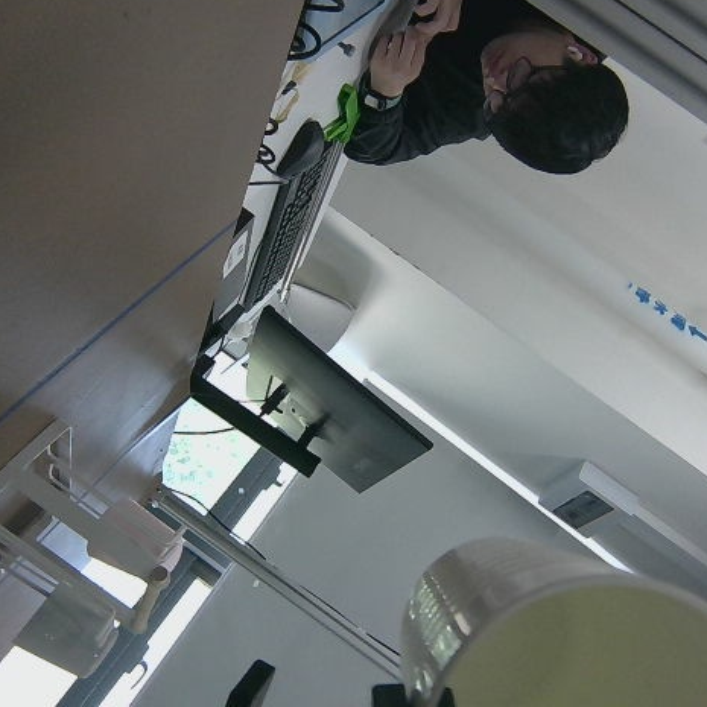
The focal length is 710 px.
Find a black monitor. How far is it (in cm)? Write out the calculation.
Location: (315, 399)
Endpoints: (249, 346), (396, 469)
Span in the image = √((396 - 249)² + (469 - 346)²) = 192 px
Physical span ≈ 31.4 cm
Distance from the camera = focal length · physical span / span in the image = 710 · 31.4 / 192 = 116.1 cm
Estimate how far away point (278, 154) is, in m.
1.093
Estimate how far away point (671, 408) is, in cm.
242.4
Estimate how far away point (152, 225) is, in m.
0.580
